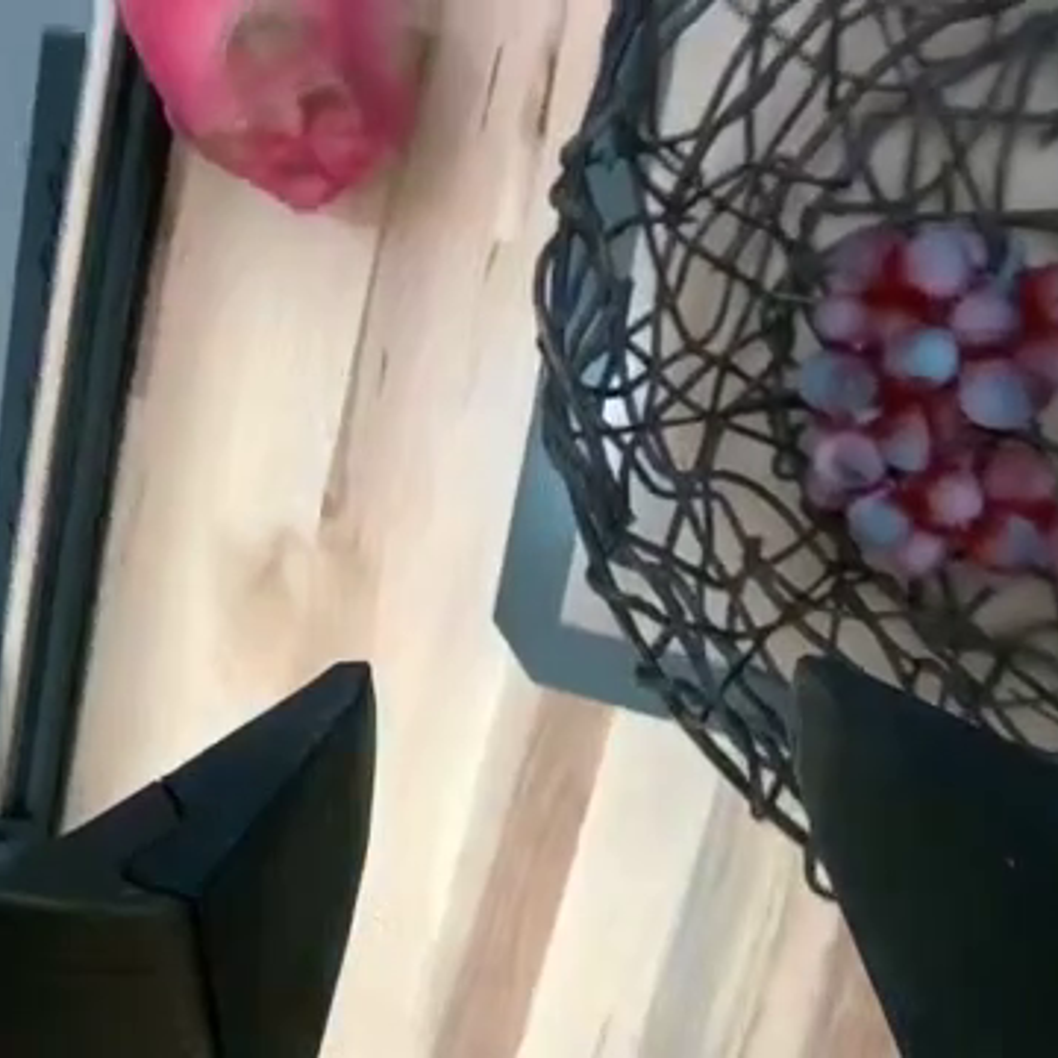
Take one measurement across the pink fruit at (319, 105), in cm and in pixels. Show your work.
Real size ≈ 7.9 cm
Opposite edges: (166, 105), (412, 105)
Size in pixels = 412 - 166 = 246 px
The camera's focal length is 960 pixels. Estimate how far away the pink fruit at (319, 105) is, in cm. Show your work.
Depth = focal length · real size / size in pixels = 960 · 7.9 / 246 = 30.8 cm
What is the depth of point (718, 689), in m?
0.251
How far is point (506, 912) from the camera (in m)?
0.379
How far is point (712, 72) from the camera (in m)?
0.321
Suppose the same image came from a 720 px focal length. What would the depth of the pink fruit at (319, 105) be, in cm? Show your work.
Depth = focal length · real size / size in pixels = 720 · 7.9 / 246 = 23.1 cm
